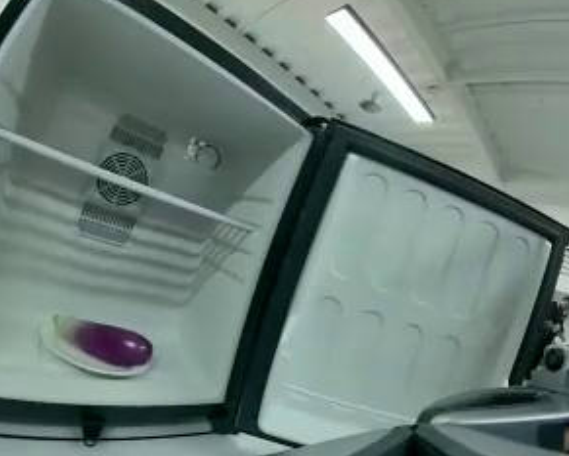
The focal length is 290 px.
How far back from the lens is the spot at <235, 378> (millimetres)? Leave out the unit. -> 410
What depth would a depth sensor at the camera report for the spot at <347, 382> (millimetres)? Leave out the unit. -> 354
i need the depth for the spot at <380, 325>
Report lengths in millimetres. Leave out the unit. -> 363
